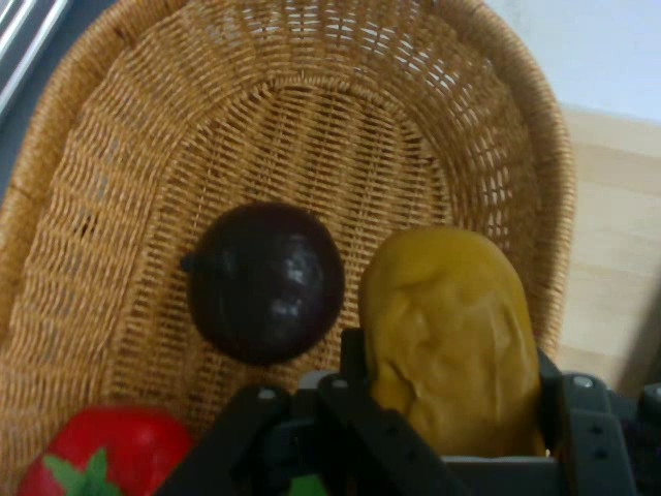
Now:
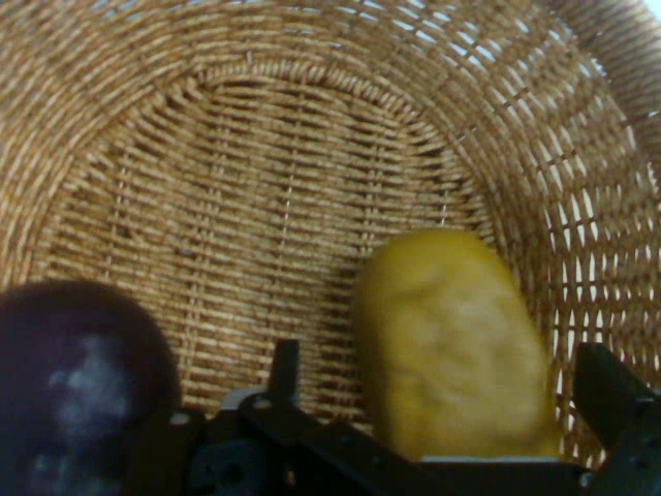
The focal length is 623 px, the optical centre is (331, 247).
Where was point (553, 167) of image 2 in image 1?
[488, 153]
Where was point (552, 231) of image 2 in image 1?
[485, 194]
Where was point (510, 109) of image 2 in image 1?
[464, 115]
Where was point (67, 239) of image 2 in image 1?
[180, 175]
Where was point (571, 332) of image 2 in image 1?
hidden
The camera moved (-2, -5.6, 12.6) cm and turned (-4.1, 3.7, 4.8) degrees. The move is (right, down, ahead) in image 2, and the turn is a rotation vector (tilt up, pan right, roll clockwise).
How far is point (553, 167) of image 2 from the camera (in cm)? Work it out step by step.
In image 1: (488, 153)
Lens distortion: small
Corrected for the turn = (488, 153) rotated by (4.1, -3.7, -4.8) degrees = (438, 97)
Disparity in x = 438 - 553 = -115 px
Pixels from centre = 438 - 331 = 107 px
Depth = (focal length * move right - pixels from centre * move ahead) / disparity = (623 * (-2) - 107 * 12.6) / (-115) = (-1246 - 1348.2) / (-115) = -2594.2 / (-115) = 22.6 cm
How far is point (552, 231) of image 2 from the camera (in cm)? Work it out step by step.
In image 1: (485, 194)
Lens distortion: small
Corrected for the turn = (485, 194) rotated by (4.1, -3.7, -4.8) degrees = (437, 139)
Disparity in x = 437 - 552 = -115 px
Pixels from centre = 437 - 331 = 106 px
Depth = (focal length * move right - pixels from centre * move ahead) / disparity = (623 * (-2) - 106 * 12.6) / (-115) = (-1246 - 1335.6) / (-115) = -2581.6 / (-115) = 22.4 cm
